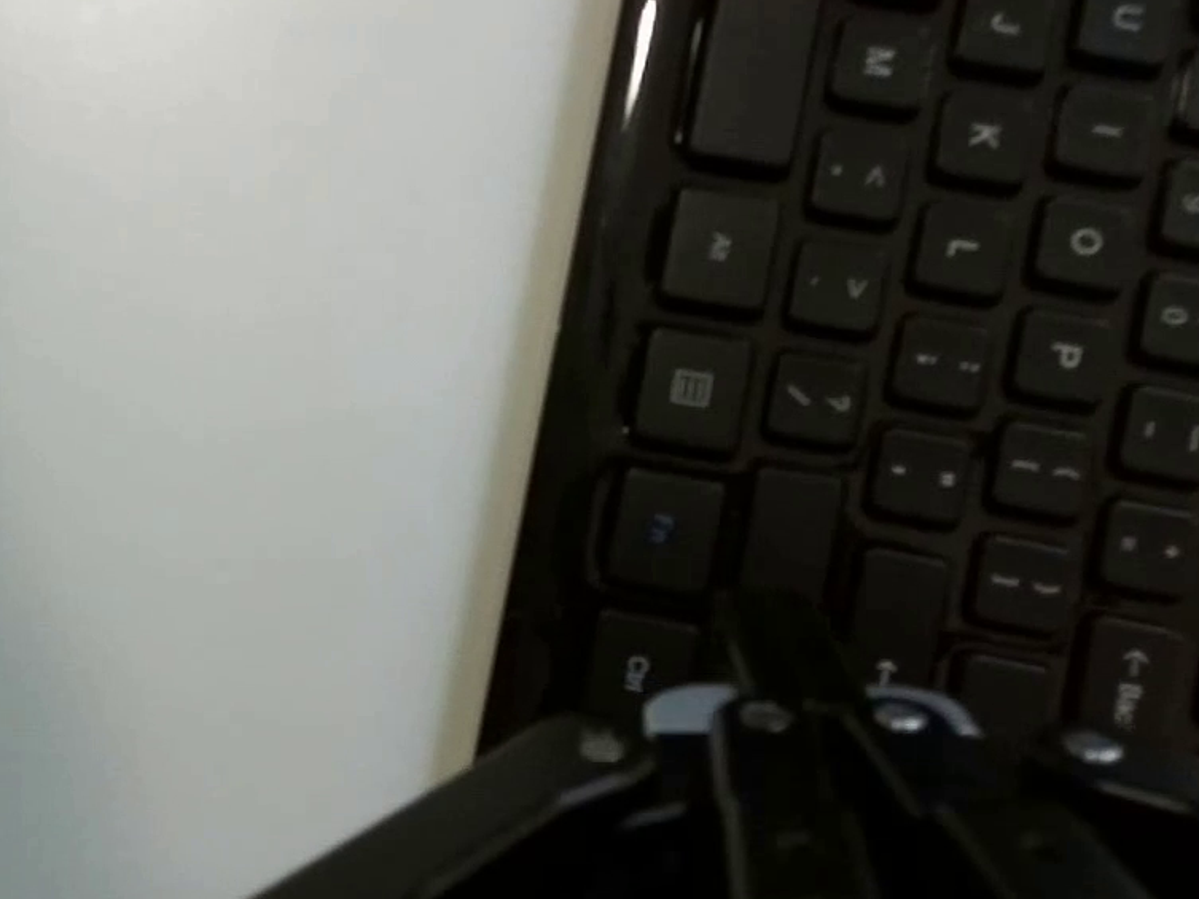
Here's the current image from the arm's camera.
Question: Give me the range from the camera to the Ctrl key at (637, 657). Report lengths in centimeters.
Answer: approximately 19.2cm

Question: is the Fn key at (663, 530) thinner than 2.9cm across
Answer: yes

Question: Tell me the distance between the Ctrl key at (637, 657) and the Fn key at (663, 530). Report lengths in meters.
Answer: approximately 0.021m

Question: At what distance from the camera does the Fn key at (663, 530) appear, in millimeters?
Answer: approximately 192mm

